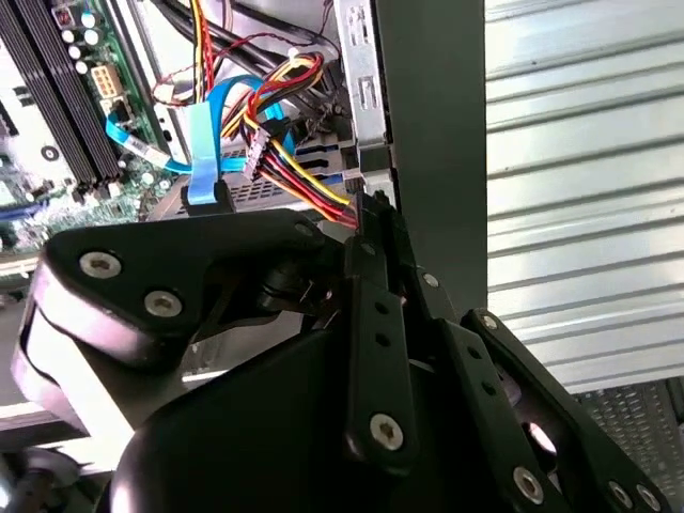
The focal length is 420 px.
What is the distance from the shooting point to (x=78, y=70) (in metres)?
0.271

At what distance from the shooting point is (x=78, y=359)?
0.067 metres

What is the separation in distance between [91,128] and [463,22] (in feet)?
0.878

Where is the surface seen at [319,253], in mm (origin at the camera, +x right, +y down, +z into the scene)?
(-6, 0, 114)

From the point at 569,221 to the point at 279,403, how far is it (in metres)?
0.384

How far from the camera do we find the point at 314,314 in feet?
0.373

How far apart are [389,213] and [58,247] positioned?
0.356ft

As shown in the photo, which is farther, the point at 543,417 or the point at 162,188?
the point at 162,188

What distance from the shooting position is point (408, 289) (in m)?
0.124

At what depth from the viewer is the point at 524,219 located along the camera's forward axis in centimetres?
37.8

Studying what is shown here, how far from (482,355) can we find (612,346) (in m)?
0.463

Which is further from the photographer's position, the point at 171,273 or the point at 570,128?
the point at 570,128

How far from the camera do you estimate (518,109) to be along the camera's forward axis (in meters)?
0.327

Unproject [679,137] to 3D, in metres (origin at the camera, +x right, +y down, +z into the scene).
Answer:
(0.279, -0.096, 0.344)

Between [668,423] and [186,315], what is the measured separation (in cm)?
73.9

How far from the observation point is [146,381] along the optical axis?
0.230ft

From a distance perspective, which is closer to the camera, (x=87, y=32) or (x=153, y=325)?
(x=153, y=325)

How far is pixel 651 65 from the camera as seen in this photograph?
0.314 metres

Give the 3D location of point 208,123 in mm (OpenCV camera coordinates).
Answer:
(-42, -42, 135)

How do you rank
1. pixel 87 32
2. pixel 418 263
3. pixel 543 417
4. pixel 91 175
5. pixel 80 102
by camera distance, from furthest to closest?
pixel 91 175 > pixel 80 102 > pixel 87 32 > pixel 418 263 > pixel 543 417

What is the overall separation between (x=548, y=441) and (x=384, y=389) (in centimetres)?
5.1

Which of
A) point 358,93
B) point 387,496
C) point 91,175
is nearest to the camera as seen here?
point 387,496

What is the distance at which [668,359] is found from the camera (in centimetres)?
47.8
